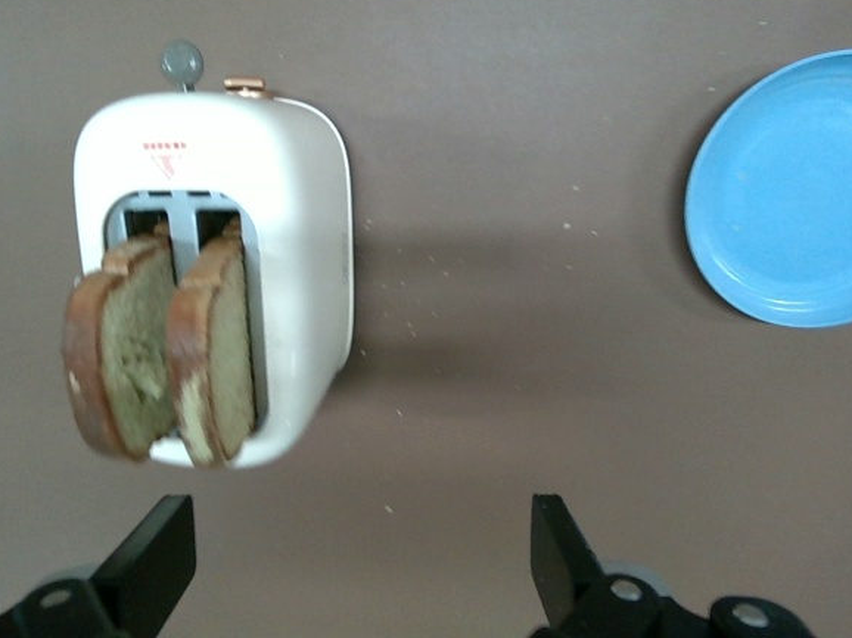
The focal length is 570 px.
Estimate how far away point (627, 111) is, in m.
0.425
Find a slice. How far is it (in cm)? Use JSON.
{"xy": [117, 310], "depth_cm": 27.1}
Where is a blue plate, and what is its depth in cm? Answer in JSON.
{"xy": [777, 181], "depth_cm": 42.3}
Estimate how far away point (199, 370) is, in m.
0.253
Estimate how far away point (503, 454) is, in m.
0.507
